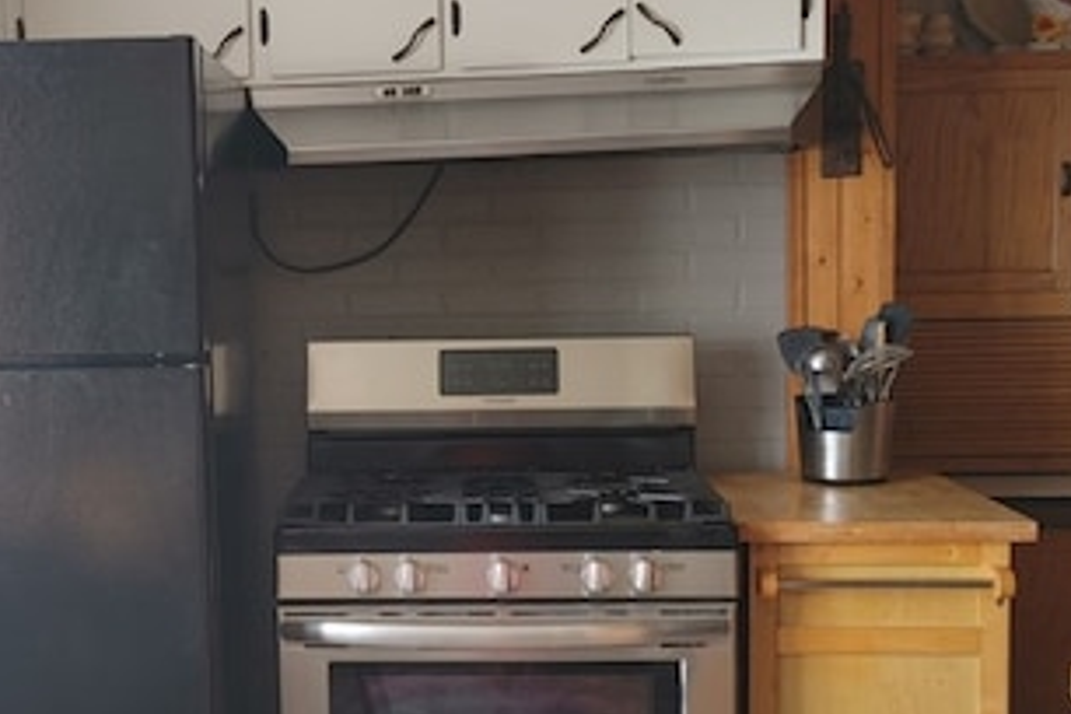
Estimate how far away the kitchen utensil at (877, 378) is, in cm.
286.7
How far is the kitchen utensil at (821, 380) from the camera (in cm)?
285.0
